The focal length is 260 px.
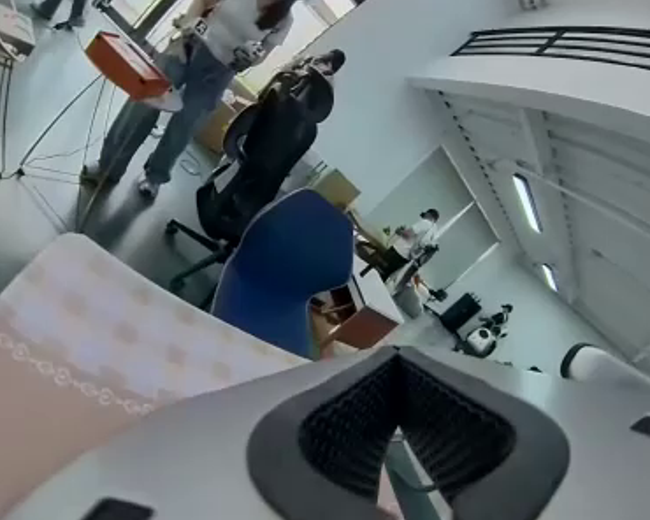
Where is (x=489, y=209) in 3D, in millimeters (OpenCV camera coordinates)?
(3163, -923, 4411)

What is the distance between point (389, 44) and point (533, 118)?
213.6cm

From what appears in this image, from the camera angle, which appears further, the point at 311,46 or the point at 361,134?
the point at 361,134

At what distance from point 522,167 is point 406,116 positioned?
1748mm

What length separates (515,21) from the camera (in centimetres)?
210.7

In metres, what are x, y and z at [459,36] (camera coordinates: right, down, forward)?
(1.712, -3.102, 2.535)

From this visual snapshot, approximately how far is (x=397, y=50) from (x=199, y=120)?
2880 mm

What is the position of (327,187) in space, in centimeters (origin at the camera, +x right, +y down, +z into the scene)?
(1.6, -102.2, 366.9)

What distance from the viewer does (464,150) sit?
362.1 centimetres

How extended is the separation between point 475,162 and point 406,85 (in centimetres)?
186.1

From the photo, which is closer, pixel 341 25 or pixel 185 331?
pixel 185 331

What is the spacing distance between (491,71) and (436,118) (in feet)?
5.458

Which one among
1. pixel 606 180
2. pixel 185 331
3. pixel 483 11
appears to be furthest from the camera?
pixel 483 11

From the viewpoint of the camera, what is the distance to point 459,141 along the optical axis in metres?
3.521

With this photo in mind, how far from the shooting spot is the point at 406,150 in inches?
139.53

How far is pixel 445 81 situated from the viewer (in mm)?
2192

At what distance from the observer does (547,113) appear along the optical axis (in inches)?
59.80

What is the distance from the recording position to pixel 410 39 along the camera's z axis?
2588 mm

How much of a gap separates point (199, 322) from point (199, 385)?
10.3 cm

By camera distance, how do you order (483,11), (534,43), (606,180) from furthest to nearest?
(483,11) > (534,43) > (606,180)

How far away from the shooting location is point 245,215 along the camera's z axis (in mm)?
1131

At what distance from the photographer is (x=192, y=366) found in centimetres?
36.5
